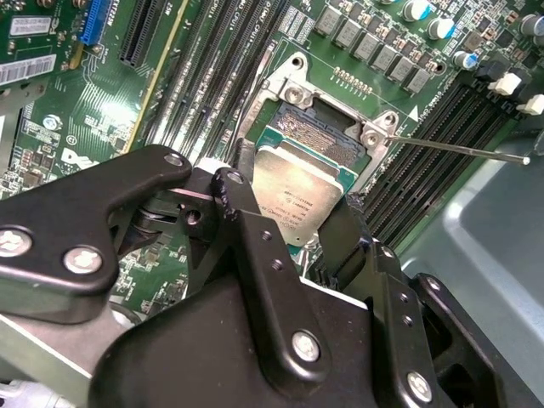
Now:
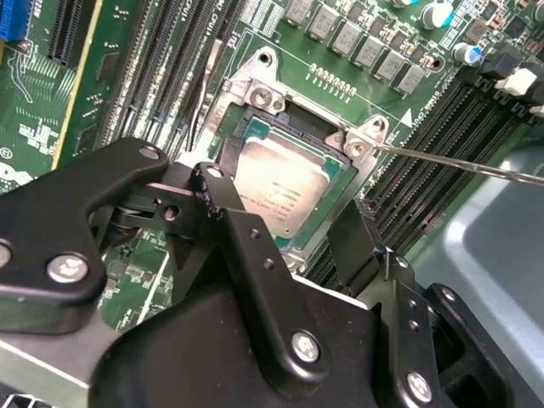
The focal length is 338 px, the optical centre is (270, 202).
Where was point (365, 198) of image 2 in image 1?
[376, 182]
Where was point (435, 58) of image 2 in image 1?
[438, 63]
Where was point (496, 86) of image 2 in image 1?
[489, 87]
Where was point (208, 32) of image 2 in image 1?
[251, 39]
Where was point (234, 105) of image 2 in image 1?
[269, 101]
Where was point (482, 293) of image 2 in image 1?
[475, 261]
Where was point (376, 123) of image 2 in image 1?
[387, 118]
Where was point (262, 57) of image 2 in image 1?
[294, 61]
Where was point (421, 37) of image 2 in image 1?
[427, 46]
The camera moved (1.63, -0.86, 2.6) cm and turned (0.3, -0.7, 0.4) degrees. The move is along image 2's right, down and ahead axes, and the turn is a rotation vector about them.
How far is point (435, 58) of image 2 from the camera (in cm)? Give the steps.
Same point in image 1: (438, 63)
Lens distortion: small
Without the rotation = (438, 63) rotated by (-0.3, 0.7, -0.4) degrees = (442, 63)
Shift in x = 442 - 435 = 7 px, too small to triangulate
Depth ≈ 13.4 cm
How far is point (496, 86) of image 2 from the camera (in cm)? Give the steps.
Same point in image 1: (489, 87)
Lens distortion: small
Without the rotation = (489, 87) rotated by (-0.3, 0.7, -0.4) degrees = (494, 87)
Shift in x = 494 - 496 = -2 px, too small to triangulate
Depth ≈ 12.9 cm
